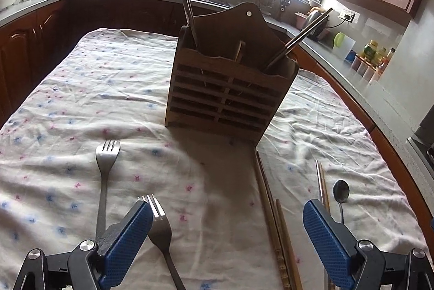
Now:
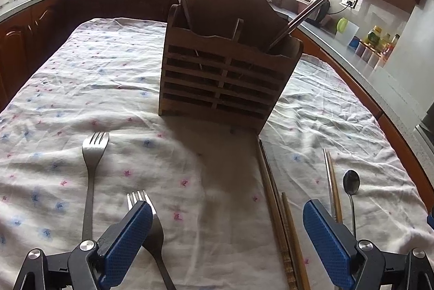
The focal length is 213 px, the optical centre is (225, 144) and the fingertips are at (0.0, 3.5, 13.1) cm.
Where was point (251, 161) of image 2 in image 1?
[248, 170]
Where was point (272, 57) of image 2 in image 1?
[269, 77]
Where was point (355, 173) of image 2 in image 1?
[345, 183]
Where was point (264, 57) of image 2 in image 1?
[262, 77]
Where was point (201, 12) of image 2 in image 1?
[207, 34]
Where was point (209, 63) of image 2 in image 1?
[212, 81]
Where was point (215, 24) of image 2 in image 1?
[219, 46]
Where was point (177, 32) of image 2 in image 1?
[185, 53]
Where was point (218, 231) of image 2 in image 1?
[219, 231]
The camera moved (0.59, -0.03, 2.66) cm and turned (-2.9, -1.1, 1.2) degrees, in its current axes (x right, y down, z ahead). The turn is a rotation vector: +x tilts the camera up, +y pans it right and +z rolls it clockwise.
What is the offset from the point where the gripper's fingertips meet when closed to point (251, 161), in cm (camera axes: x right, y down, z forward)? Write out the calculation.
Match in image 1: (248, 170)
Lens distortion: small
Corrected for the turn = (248, 170) rotated by (2.9, 1.1, -1.2) degrees = (252, 159)
Disparity in y = 159 - 161 = -2 px, too small to triangulate
Depth by eye ≈ 25.4 cm
Right of the camera = (x - centre x) × depth / focal length = (251 - 225) × 25.4 / 213 = 3.1 cm
Down from the camera = (y - centre y) × depth / focal length = (161 - 144) × 25.4 / 213 = 2.0 cm
From the fingertips = (right, down, depth) - fingertips = (3.1, 2.0, 25.4) - (0.0, 3.5, 13.1) = (3.1, -1.5, 12.3) cm
Between the fingers? no
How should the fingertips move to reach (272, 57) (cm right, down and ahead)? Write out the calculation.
Match in image 1: (269, 77)
Lens distortion: small
Corrected for the turn = (269, 77) rotated by (2.9, 1.1, -1.2) degrees = (273, 64)
Disparity in y = 64 - 57 = 7 px, too small to triangulate
Depth by eye ≈ 21.1 cm
Right of the camera ≈ 5.0 cm
Down from the camera ≈ -9.3 cm
From the fingertips = (right, down, depth) - fingertips = (5.0, -9.3, 21.1) - (0.0, 3.5, 13.1) = (5.0, -12.8, 8.0) cm
Between the fingers? no
